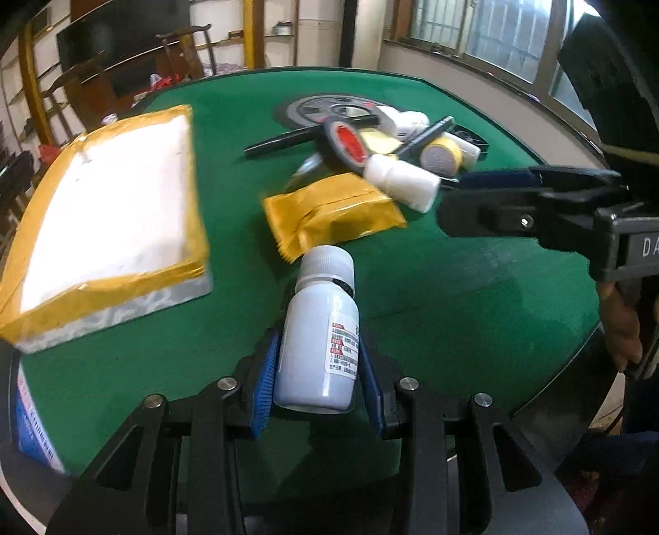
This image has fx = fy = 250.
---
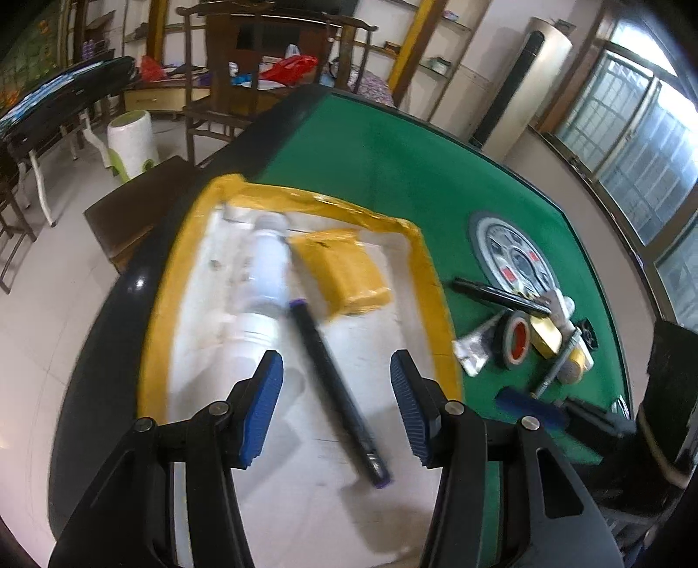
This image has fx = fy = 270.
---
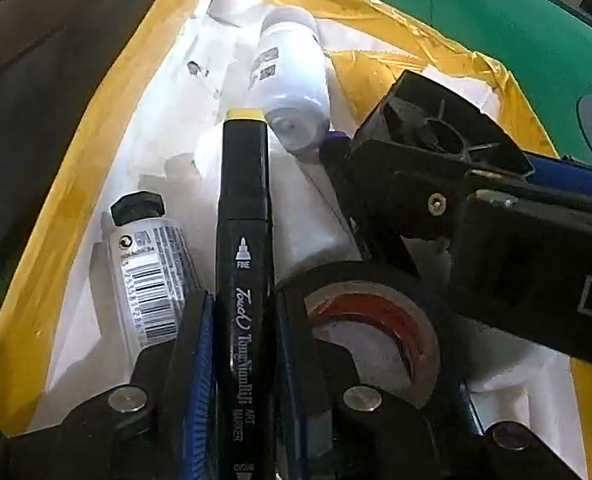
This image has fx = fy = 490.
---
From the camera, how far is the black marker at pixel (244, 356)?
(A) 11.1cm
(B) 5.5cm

A

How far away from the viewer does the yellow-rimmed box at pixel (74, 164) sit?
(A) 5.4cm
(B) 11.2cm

B

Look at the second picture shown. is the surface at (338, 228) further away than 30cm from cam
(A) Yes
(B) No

B

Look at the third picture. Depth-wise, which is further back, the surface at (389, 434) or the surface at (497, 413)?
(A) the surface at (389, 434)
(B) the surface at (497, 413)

B

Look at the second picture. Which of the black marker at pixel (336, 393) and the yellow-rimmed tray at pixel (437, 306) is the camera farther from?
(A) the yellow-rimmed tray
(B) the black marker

A

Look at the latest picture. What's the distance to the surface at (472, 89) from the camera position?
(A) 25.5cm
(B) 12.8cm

A

